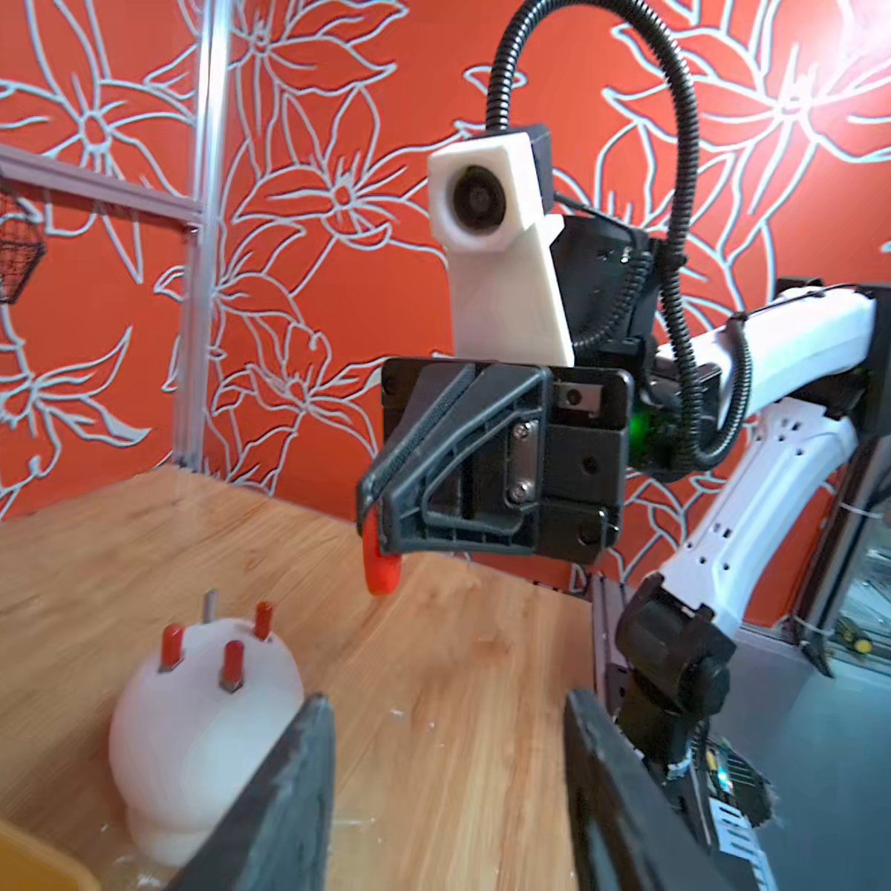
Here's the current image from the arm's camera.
Relative to my gripper, is the white dome at pixel (198, 716) on the left or the right?
Answer:
Left
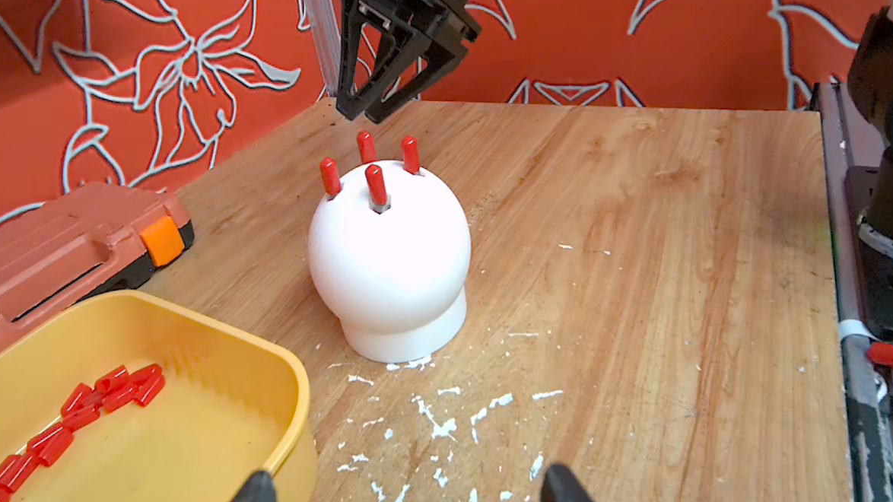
Relative to my gripper, is the red screw protection sleeve at pixel (376, 183) on the left or the right?
Answer:
Left
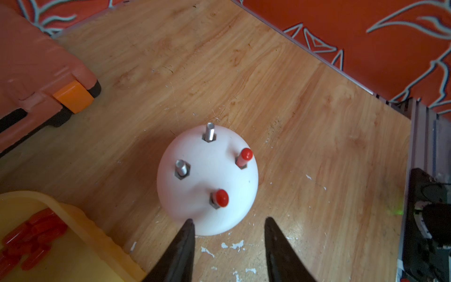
Relative to my gripper, is the white dome on the left or the right?
Answer:
Left
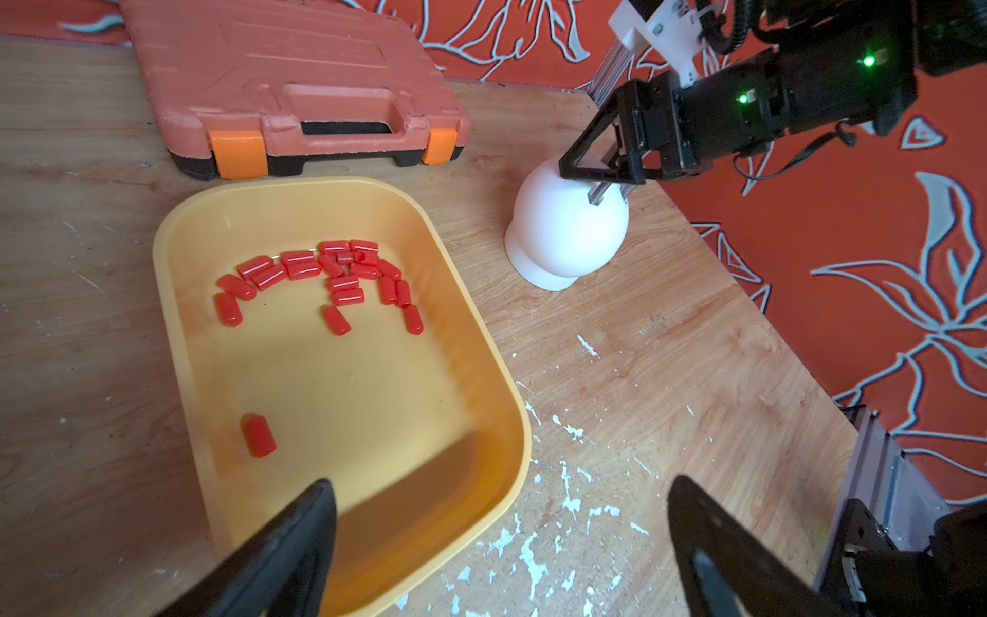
Relative to my gripper, is the screw protection sleeves on the left or the right?
Answer:
Left
